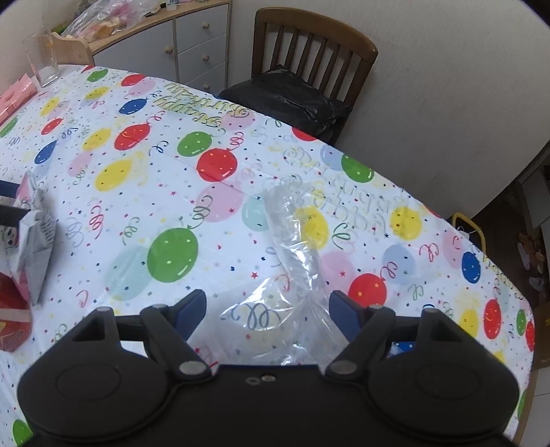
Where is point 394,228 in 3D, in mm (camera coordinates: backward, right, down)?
(-248, 132, -7)

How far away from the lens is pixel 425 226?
0.253 metres

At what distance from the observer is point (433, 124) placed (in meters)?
0.723

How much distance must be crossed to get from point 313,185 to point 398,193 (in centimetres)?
10.7

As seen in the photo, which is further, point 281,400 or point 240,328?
point 240,328

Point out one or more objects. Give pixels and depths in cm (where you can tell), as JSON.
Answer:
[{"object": "wooden chair", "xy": [309, 44], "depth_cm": 70.1}, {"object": "clear plastic bag", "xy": [295, 233]}, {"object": "balloon tablecloth", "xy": [144, 220], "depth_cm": 21.7}]

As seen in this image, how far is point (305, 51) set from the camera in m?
0.726

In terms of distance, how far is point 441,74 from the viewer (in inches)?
22.22

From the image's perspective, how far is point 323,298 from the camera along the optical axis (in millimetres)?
205

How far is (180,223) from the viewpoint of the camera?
221 millimetres

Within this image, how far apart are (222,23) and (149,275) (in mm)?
961

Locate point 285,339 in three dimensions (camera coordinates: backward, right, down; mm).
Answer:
(-186, 12, 81)

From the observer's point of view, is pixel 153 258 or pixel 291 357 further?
pixel 153 258

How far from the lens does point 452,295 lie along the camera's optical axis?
0.220 m

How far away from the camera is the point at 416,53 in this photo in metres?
0.560

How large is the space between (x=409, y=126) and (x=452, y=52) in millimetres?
346

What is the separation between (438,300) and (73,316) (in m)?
0.347

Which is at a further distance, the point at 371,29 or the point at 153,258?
the point at 371,29
